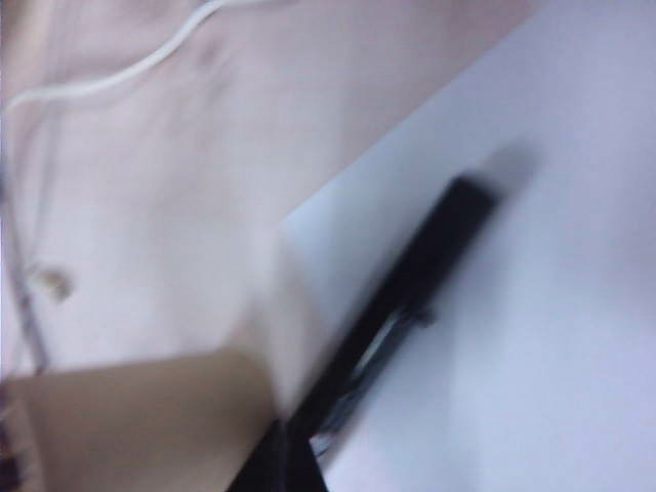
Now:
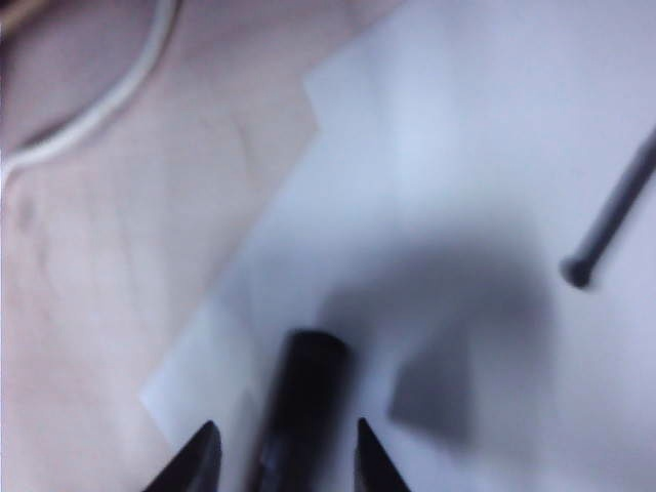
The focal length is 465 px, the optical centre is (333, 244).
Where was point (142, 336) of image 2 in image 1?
[293, 175]
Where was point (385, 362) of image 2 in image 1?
[519, 217]
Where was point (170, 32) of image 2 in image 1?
out of view
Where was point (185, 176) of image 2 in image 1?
[374, 44]
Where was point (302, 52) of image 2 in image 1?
out of view
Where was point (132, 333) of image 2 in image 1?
[284, 171]
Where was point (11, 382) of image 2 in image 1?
[147, 202]
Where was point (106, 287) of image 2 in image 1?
[268, 130]
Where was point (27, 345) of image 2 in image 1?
[173, 172]
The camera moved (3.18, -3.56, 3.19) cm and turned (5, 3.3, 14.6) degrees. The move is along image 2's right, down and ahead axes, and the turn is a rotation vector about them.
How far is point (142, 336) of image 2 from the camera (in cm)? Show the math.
Match in image 1: (293, 175)
Lens distortion: small
With the camera's turn undone = (293, 175) rotated by (-5, -3.3, -14.6) degrees = (256, 231)
Disparity in x = 256 - 142 = 114 px
Pixels from centre = 256 - 333 = -77 px
Depth = (focal length × move right - pixels from centre × move ahead) / disparity = (465 × 3.18 - (-77) × 3.19) / 114 = (1478.7 - (-245.63)) / 114 = 1724.33 / 114 = 15.1 cm
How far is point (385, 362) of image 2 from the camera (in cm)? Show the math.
Match in image 1: (519, 217)
Lens distortion: small
With the camera's turn undone = (519, 217) rotated by (-5, -3.3, -14.6) degrees = (481, 216)
Disparity in y = 216 - 362 = -146 px
Pixels from centre = 216 - 244 = -28 px
Depth = (focal length × move down - pixels from centre × move ahead) / disparity = (465 × (-3.56) - (-28) × 3.19) / (-146) = (-1655.4 - (-89.32)) / (-146) = -1566.08 / (-146) = 10.7 cm
